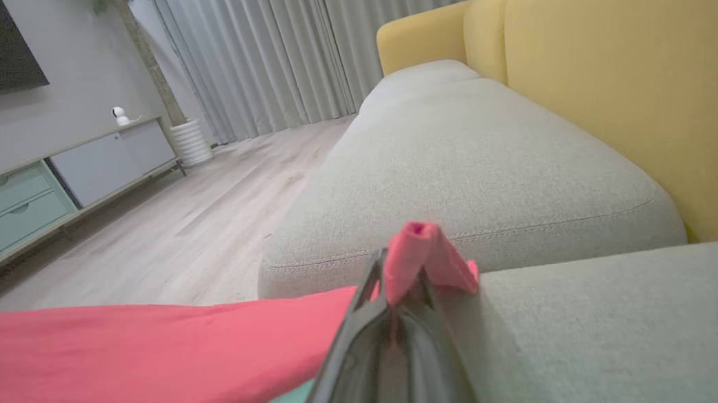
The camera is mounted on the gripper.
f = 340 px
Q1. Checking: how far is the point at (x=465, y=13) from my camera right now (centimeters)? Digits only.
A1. 228.4

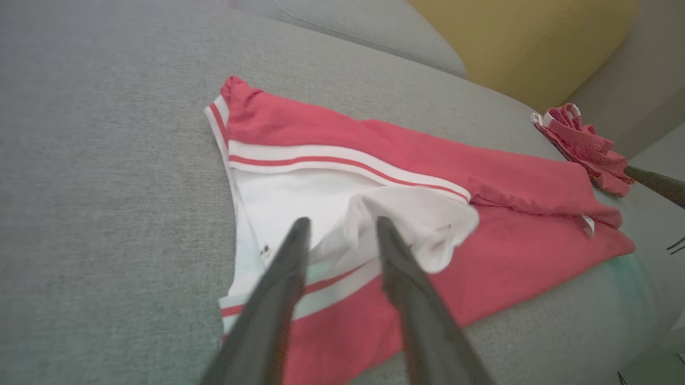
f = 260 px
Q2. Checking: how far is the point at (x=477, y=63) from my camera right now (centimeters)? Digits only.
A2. 73.8

